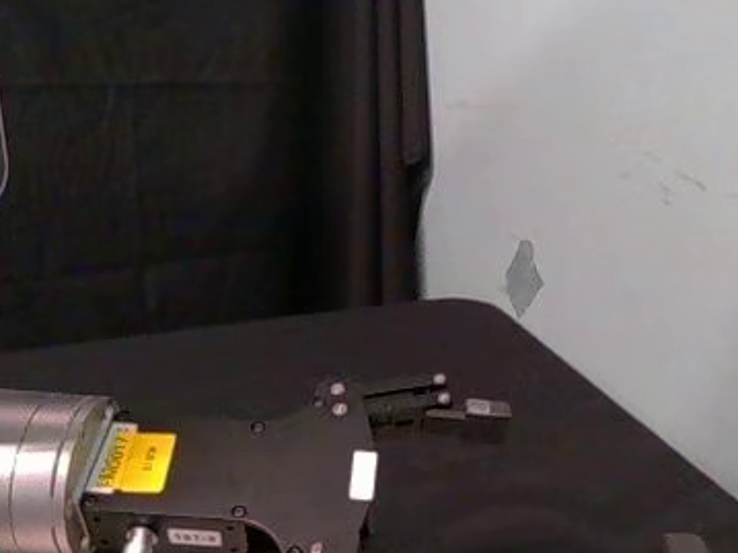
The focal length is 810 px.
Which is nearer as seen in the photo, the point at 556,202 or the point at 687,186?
the point at 687,186

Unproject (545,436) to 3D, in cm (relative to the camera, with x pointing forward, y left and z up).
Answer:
(51.9, -11.6, -10.6)

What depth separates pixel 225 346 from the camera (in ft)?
2.241

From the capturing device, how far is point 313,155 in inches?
43.60

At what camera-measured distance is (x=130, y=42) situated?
0.976m

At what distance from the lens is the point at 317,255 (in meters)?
1.155

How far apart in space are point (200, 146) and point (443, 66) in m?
0.347

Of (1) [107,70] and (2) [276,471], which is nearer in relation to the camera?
(2) [276,471]

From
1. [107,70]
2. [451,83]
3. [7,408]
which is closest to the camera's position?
[7,408]

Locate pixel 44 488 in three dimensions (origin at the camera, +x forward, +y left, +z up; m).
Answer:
(0.307, 0.117, -0.077)

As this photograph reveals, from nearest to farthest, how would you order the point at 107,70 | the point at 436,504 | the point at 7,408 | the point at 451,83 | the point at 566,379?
the point at 7,408
the point at 436,504
the point at 566,379
the point at 451,83
the point at 107,70

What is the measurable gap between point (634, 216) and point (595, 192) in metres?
0.057

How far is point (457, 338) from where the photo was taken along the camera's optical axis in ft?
2.173

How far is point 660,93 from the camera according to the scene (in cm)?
51.7

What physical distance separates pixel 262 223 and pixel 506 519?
73.0 cm

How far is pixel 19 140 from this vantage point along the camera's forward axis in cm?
96.6

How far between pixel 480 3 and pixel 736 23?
0.361 meters

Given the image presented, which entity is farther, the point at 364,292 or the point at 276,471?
the point at 364,292

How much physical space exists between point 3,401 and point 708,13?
42.6cm

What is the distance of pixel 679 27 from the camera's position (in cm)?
49.6

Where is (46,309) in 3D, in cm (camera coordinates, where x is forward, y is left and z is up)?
(104.3, 39.0, -4.1)

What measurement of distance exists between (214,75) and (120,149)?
0.471 feet

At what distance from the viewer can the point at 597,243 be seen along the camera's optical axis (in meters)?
0.603
